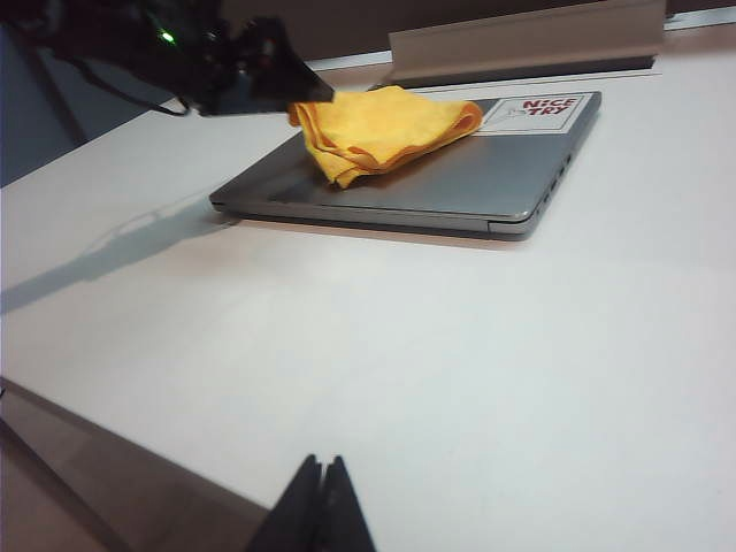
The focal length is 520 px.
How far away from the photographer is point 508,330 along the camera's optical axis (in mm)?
295

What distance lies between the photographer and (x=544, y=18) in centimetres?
66.2

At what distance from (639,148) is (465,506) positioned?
33.3 cm

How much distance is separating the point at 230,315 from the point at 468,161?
0.748ft

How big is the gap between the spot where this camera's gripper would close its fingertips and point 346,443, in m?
0.171

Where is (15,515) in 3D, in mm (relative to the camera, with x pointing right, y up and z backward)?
(-887, -597, -1284)

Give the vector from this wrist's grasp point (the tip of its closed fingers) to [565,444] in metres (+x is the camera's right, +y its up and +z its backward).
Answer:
(0.092, -0.037, -0.134)

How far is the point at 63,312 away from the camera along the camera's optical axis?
0.447m

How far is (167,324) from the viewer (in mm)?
390

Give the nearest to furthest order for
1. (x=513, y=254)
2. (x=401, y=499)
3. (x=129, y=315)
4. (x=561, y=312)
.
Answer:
(x=401, y=499) → (x=561, y=312) → (x=513, y=254) → (x=129, y=315)

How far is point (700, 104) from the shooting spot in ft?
1.505

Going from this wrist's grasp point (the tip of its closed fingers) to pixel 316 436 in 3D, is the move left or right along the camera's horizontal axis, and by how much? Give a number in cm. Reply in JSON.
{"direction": "left", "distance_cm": 2.1}

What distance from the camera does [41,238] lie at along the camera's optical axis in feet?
1.984

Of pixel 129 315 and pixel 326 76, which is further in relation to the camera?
pixel 326 76

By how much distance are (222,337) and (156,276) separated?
0.136 m

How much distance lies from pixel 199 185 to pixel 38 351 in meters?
0.271

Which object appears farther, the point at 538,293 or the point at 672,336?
the point at 538,293

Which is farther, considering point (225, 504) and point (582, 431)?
point (225, 504)

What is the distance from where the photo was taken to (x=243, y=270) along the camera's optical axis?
42.6 centimetres

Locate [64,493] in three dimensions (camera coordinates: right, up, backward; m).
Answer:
(-0.562, -0.399, -0.951)

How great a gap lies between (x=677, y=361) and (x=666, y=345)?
0.011 meters

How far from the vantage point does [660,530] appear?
192 millimetres

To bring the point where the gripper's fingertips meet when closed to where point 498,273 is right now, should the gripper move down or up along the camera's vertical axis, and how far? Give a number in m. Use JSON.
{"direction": "up", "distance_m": 0.038}

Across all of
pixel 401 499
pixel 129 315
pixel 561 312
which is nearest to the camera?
pixel 401 499

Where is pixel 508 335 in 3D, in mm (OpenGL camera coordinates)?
(75, -34, -292)

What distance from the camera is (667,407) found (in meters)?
0.232

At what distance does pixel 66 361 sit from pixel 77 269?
0.515 feet
